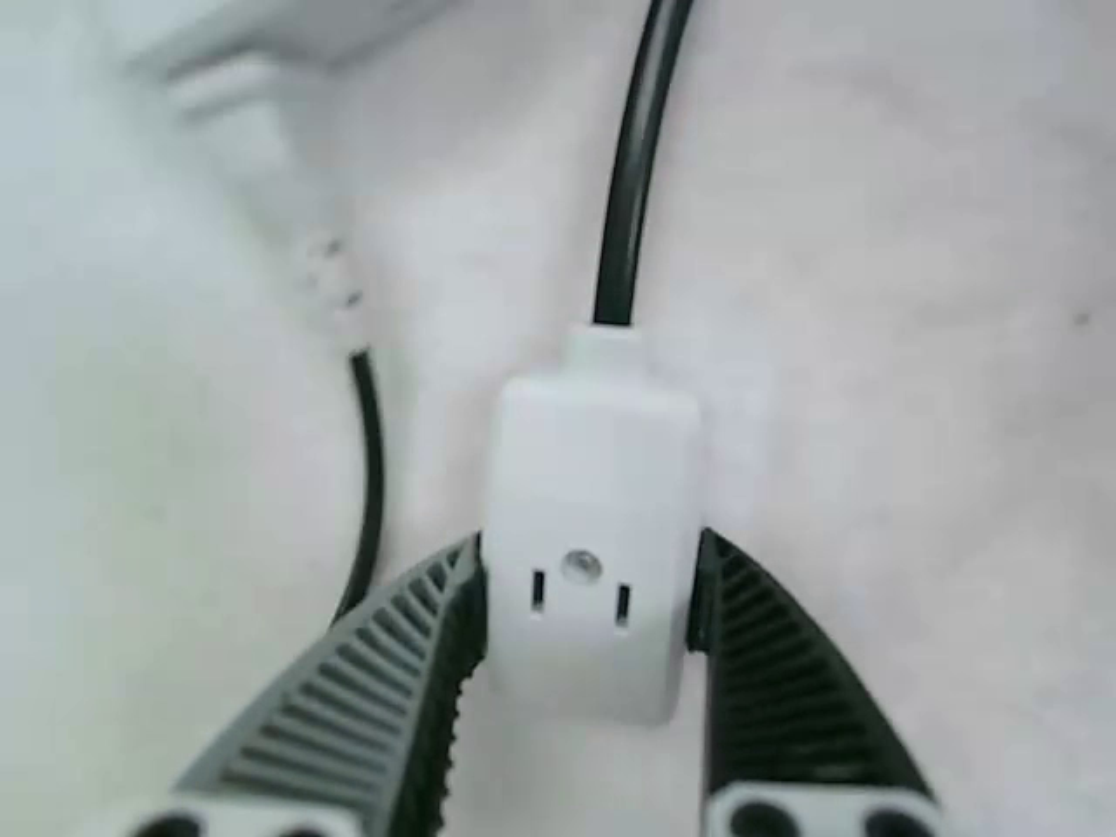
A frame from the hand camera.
Query: I'm curious how wide the white outlet socket @ (586, 489) is.
Result: 2.8 cm
Query: Along its longest axis, how long is the white outlet socket @ (586, 489)?
Result: 5.3 cm
Query: depth from camera for the white outlet socket @ (586, 489)
Result: 10.2 cm
